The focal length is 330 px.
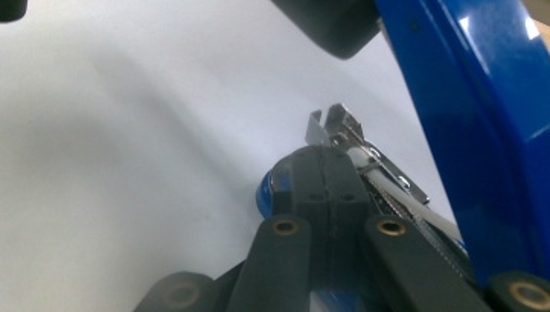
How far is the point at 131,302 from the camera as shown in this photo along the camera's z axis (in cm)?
11.4

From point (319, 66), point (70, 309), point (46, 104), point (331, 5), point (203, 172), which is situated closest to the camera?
point (331, 5)

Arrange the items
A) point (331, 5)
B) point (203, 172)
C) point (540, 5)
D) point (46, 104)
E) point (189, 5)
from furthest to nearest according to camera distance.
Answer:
point (540, 5) → point (189, 5) → point (46, 104) → point (203, 172) → point (331, 5)

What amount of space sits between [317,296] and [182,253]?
0.172ft

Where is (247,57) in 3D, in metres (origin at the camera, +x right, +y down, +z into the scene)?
(-0.017, -0.064, 0.213)

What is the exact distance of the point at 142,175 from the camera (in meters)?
0.149

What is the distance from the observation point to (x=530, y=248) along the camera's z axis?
7.4cm

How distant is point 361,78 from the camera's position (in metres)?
0.204

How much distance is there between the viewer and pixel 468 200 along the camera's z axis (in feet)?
0.270

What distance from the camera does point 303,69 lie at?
0.207 m

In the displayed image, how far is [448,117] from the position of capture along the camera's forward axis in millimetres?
77

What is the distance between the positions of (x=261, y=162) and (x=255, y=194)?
1.8cm

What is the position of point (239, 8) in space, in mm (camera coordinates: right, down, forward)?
(-27, -115, 256)

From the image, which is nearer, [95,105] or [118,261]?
[118,261]

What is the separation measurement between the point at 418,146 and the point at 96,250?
0.151m

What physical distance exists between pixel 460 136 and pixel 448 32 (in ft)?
0.078

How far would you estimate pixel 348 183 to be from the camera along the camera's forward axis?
0.256 feet

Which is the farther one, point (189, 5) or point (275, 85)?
point (189, 5)

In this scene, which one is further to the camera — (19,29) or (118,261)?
(19,29)

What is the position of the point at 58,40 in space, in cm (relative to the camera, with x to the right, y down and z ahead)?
(-13.9, -7.5, 21.6)

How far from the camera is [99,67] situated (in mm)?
199

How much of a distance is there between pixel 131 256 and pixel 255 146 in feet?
0.234

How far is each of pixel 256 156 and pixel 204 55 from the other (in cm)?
9.1
